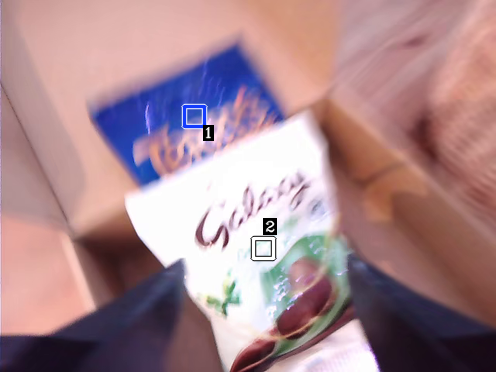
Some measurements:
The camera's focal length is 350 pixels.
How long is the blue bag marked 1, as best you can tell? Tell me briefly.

Looks like 10.4 centimeters.

